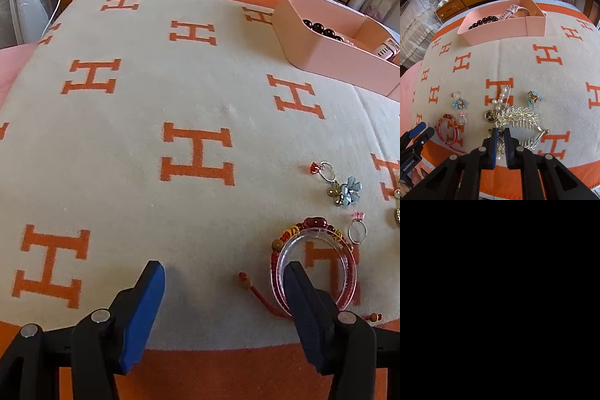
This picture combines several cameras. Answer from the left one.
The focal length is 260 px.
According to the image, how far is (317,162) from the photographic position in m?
0.175

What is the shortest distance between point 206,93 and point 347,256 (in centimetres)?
15.7

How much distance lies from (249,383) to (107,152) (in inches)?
6.42

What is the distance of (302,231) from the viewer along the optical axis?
5.78 inches

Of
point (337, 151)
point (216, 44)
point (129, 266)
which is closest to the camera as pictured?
point (129, 266)

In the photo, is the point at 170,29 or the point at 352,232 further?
the point at 170,29

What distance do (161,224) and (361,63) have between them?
0.245m

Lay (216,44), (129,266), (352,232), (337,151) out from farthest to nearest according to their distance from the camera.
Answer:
1. (216,44)
2. (337,151)
3. (352,232)
4. (129,266)

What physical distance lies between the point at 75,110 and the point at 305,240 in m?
0.184

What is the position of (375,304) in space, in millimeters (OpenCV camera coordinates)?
(121, 73, 138)

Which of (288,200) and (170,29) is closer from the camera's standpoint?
(288,200)

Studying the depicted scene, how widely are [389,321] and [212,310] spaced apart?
132mm

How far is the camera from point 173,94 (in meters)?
0.182

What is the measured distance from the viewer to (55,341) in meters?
0.067

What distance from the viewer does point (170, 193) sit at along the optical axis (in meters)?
0.152

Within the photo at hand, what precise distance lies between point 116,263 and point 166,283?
29 mm

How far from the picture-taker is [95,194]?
146 mm

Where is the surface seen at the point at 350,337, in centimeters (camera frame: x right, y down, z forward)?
(4.5, 4.2, 6.0)

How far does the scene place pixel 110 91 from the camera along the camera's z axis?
0.580 ft

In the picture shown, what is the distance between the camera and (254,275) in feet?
0.455

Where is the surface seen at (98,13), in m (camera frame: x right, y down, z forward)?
(-0.124, -0.216, 0.223)

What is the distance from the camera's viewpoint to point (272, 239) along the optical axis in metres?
0.148
